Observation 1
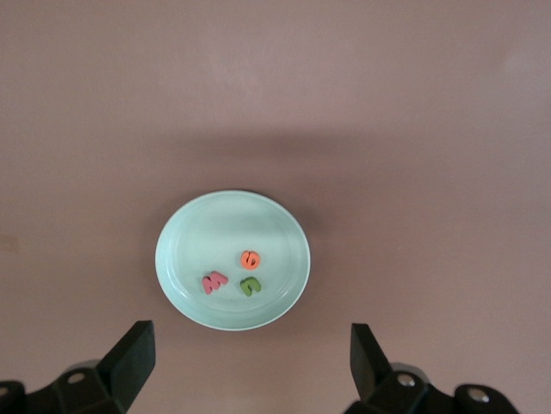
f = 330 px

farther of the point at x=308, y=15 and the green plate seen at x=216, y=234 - the green plate seen at x=216, y=234
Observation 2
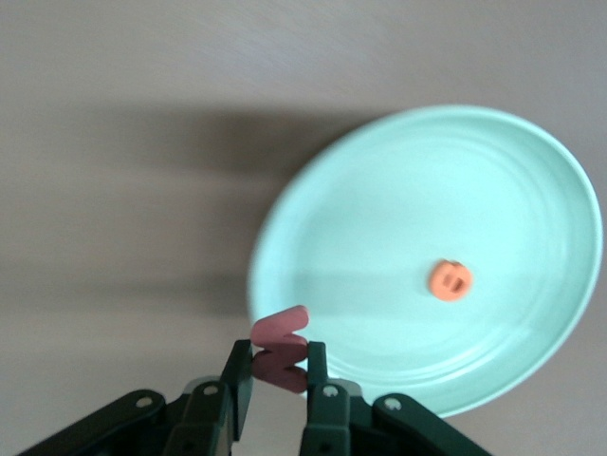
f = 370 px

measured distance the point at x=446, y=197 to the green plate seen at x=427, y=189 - 1.3 centimetres
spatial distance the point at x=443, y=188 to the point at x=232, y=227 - 12.0 centimetres
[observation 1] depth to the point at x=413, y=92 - 39.9 centimetres
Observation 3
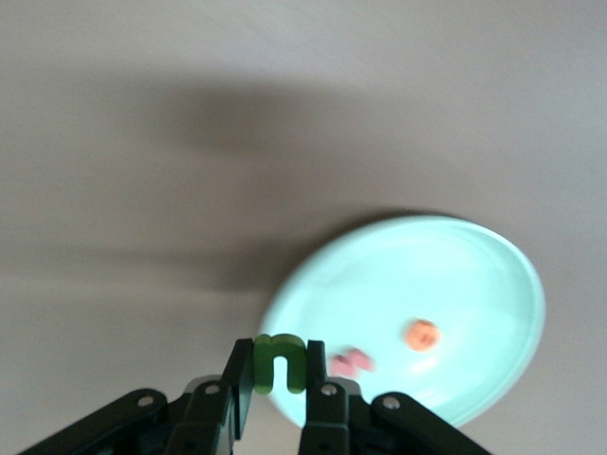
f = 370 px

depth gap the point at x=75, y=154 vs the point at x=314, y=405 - 9.5 centimetres
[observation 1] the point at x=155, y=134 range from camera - 40.3 centimetres
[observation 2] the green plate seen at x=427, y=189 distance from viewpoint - 20.3 centimetres
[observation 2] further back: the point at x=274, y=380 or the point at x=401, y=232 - the point at x=401, y=232
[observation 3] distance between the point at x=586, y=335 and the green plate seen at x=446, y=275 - 15.4 centimetres
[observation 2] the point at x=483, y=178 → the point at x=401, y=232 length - 5.4 centimetres
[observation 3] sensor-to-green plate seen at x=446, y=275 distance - 25.9 centimetres
